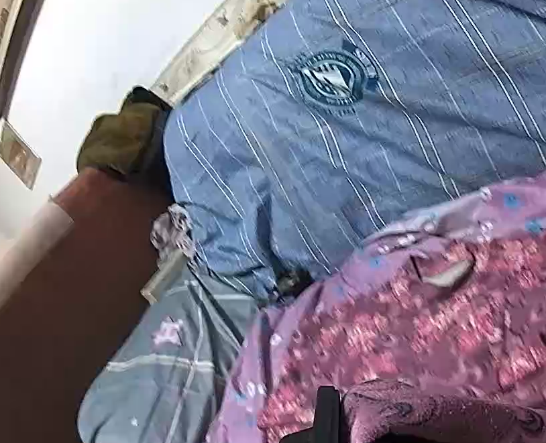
> Guess how far the point at [412, 327] is from the lens.
441 millimetres
> How far is the point at [404, 252] from where the picture was taken?
575 millimetres
> From where the camera stands, is the point at [104, 225] or the point at [11, 219] closer?
the point at [104, 225]
> The point at [44, 158] is less than 3000 millimetres from camera, true?
yes
